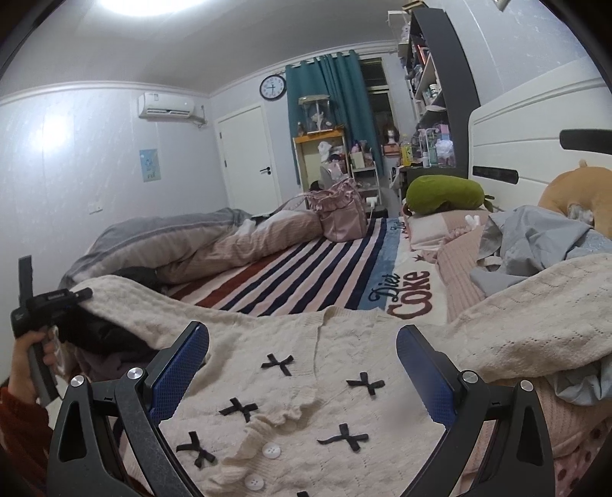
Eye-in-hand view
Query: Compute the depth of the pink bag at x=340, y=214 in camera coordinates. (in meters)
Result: 1.039 meters
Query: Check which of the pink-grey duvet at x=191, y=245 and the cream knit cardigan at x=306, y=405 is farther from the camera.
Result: The pink-grey duvet
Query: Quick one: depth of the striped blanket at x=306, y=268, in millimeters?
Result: 852 millimeters
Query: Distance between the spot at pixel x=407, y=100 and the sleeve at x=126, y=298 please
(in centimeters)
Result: 341.0 centimeters
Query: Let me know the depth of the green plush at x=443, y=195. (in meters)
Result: 0.825 meters
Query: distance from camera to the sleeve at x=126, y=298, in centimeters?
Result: 38.7 centimeters
